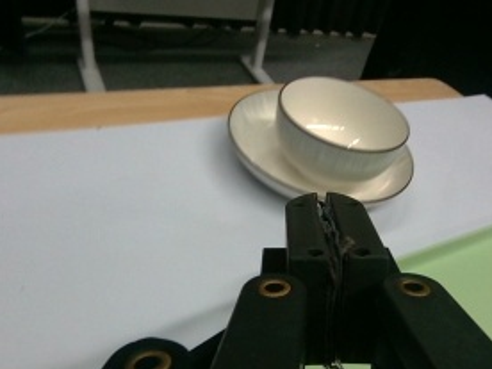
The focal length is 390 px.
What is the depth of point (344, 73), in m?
2.17
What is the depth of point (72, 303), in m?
0.23
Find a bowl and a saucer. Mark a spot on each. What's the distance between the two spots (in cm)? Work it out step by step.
Bowl: pixel (341, 125), depth ≈ 37.0 cm
Saucer: pixel (252, 129), depth ≈ 38.4 cm
Difference in the image plane ≈ 8.6 cm
Depth difference = 38.4 - 37.0 = 1.4 cm
Total distance = sqrt(difference in the image plane^2 + depth difference^2) = sqrt(8.6^2 + 1.4^2) = 8.7 cm
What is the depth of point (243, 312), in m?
0.07
